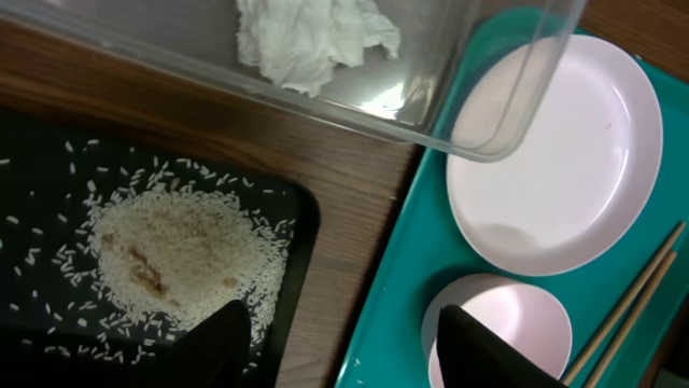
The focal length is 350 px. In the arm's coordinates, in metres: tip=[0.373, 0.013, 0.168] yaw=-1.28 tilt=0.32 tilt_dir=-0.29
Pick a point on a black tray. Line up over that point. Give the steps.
Black tray: pixel (37, 179)
Spot straight below the gripper: (302, 197)
Error right in the image ≈ -0.172 m
Error up in the image ≈ 0.016 m
Image right, in the arm's axes = (cos(yaw), sin(yaw)) = (cos(-1.28), sin(-1.28)) = (0.287, -0.958)
Image up, in the arm's axes = (-sin(yaw), cos(yaw)) = (0.958, 0.287)
Move = error right * image right + error up * image up = -0.172 * (0.287, -0.958) + 0.016 * (0.958, 0.287) = (-0.034, 0.169) m
Target = tip + move = (0.373, 0.013) + (-0.034, 0.169) = (0.339, 0.182) m
Length of the move = sqrt((-0.034)^2 + 0.169^2) = 0.172 m
Lined up to begin with (within 0.02 m)? 0.172 >= 0.02, so no
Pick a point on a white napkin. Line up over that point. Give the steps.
White napkin: pixel (299, 36)
Spot straight below the gripper: (302, 197)
Error right in the image ≈ -0.003 m
Error up in the image ≈ 0.103 m
Image right, in the arm's axes = (cos(yaw), sin(yaw)) = (cos(-1.28), sin(-1.28)) = (0.287, -0.958)
Image up, in the arm's axes = (-sin(yaw), cos(yaw)) = (0.958, 0.287)
Move = error right * image right + error up * image up = -0.003 * (0.287, -0.958) + 0.103 * (0.958, 0.287) = (0.098, 0.032) m
Target = tip + move = (0.373, 0.013) + (0.098, 0.032) = (0.471, 0.045) m
Length of the move = sqrt(0.098^2 + 0.032^2) = 0.103 m
Lined up to begin with (within 0.02 m)? 0.103 >= 0.02, so no
